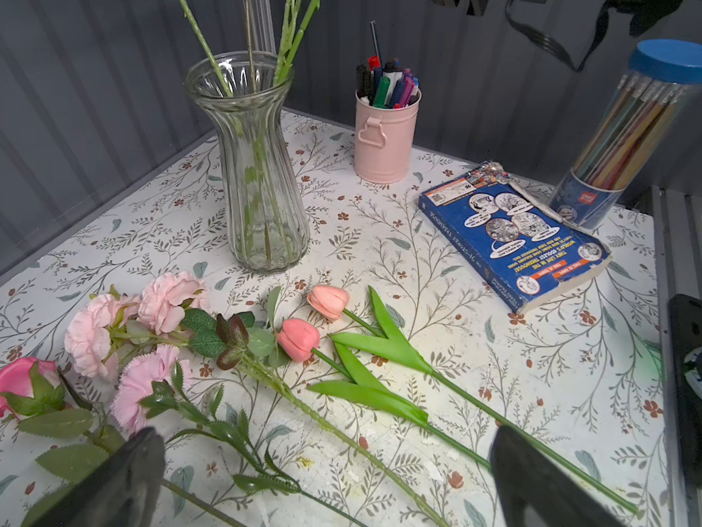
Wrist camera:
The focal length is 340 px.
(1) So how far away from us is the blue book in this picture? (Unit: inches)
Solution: 15.7 in.
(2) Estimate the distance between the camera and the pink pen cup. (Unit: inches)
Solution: 18.4 in.
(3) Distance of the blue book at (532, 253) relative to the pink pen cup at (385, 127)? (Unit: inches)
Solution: 9.4 in.
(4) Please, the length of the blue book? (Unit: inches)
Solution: 7.8 in.
